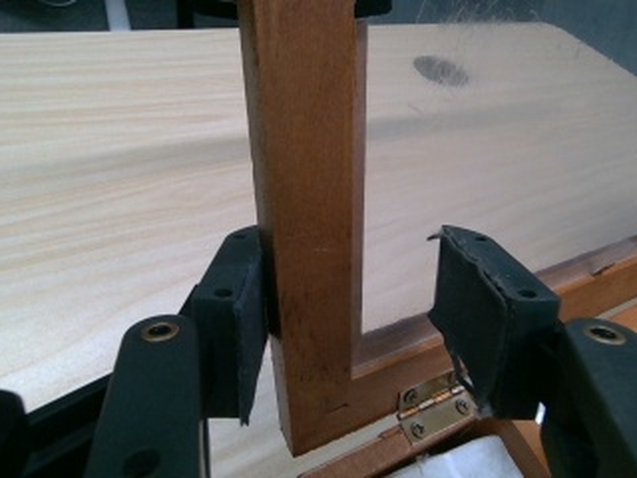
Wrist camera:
1. closer one? the surface at column 42, row 313 / the surface at column 430, row 391
Reply in plain English.
The surface at column 430, row 391 is closer to the camera.
2. Guess how far the brass hinge is from the lens. Answer in cm. Reply in plain English.
12.0 cm from the camera.
